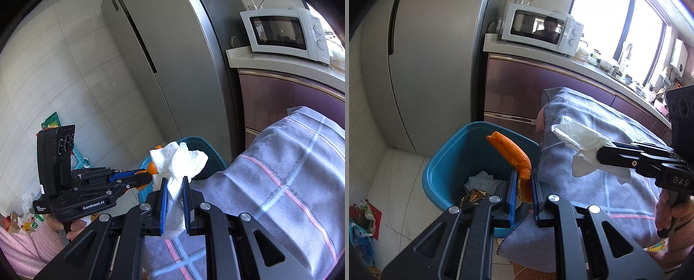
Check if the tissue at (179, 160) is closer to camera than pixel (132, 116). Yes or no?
Yes
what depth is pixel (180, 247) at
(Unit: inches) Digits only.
5.0
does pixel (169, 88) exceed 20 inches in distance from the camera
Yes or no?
Yes
